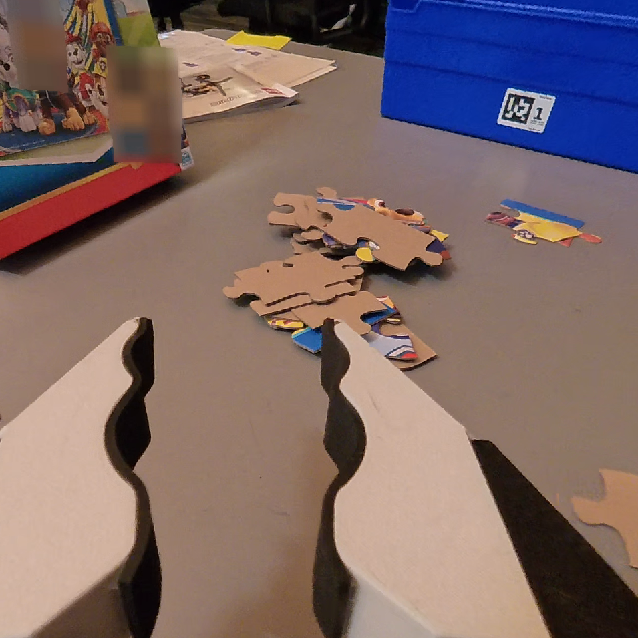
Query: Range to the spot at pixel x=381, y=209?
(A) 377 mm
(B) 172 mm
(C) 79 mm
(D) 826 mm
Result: (A) 377 mm
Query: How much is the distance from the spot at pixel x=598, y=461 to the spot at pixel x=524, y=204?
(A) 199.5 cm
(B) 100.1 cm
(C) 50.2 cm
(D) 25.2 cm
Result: (D) 25.2 cm
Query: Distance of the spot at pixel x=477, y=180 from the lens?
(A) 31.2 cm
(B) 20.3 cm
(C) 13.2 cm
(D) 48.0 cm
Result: (D) 48.0 cm
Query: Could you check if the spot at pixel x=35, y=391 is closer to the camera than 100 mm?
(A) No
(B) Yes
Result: (A) No
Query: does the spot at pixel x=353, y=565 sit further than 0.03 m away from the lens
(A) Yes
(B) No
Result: (A) Yes
